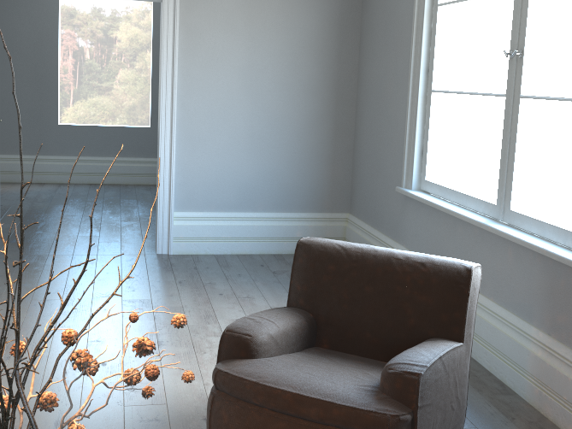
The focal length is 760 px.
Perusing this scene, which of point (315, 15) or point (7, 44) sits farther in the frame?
point (7, 44)

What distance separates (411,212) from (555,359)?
191 cm

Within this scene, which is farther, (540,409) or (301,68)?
(301,68)

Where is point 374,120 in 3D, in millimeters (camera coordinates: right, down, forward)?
(702, -747, 6018)

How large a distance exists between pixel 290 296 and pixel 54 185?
7.13 metres

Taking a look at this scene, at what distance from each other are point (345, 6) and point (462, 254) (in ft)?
9.02

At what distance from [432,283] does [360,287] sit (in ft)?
1.00

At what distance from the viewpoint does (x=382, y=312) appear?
312 cm

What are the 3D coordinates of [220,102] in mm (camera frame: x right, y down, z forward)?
(-543, -921, 6225)

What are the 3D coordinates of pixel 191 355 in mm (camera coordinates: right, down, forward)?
(-503, 755, 4092)

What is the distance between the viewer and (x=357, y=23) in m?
6.35

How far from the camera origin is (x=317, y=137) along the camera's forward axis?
6456 millimetres

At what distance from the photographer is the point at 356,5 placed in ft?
20.7

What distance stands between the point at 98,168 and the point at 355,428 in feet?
26.5

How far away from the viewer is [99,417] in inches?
131

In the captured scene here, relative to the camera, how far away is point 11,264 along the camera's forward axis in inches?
227

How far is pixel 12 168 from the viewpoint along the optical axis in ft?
32.1

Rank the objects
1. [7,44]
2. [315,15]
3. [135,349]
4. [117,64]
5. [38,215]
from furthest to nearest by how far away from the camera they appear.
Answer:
[117,64], [7,44], [38,215], [315,15], [135,349]

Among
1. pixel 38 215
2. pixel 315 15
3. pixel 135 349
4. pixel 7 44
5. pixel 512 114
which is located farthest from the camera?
pixel 7 44

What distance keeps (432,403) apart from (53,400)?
1.59 metres

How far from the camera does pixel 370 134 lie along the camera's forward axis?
20.0 ft

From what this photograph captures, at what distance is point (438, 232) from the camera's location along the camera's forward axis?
15.8 ft

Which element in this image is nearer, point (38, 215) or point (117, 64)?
point (38, 215)
